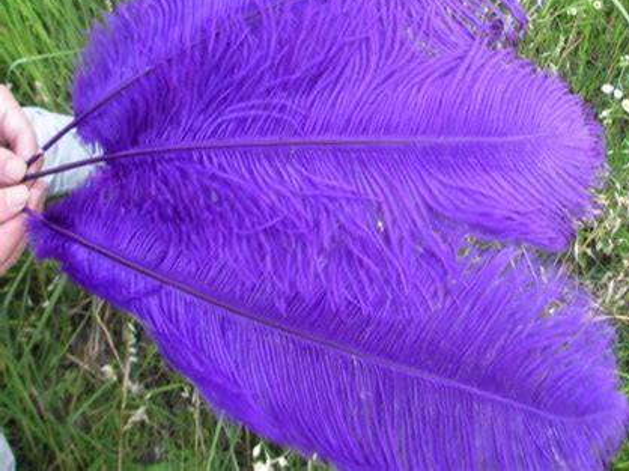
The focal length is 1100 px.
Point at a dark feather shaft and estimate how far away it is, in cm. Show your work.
Position in the image: (295, 331)
Edges: (29, 214), (607, 413)
Size in the image = sqrt((607 - 29)^2 + (413 - 214)^2) = 611 px
Real size: about 34.0 cm
Depth = focal length * real size / size in the image = 1100 * 34.0 / 611 = 61.2 cm
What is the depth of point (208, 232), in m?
0.595
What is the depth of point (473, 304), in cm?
57.3
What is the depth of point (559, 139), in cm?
56.9
